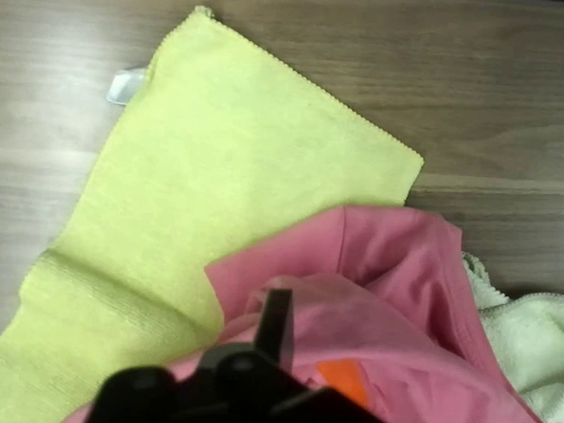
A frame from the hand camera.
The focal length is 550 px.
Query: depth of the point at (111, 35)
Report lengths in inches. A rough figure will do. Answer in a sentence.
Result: The distance from the camera to the point at (111, 35) is 12 inches.
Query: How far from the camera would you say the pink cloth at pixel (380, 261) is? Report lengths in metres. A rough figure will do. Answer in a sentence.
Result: The range from the camera to the pink cloth at pixel (380, 261) is 0.29 metres.
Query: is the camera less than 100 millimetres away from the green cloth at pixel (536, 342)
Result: no
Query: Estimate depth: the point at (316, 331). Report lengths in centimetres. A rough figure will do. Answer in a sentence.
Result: The estimated depth of the point at (316, 331) from the camera is 22 centimetres.
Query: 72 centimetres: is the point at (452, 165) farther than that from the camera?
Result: no
